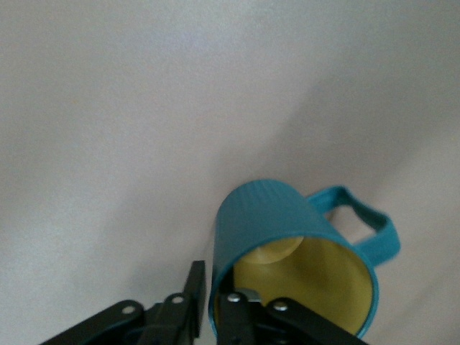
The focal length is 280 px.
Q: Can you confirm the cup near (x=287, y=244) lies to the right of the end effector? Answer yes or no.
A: yes
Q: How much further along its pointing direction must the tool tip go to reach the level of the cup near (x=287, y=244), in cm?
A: 5.4 cm
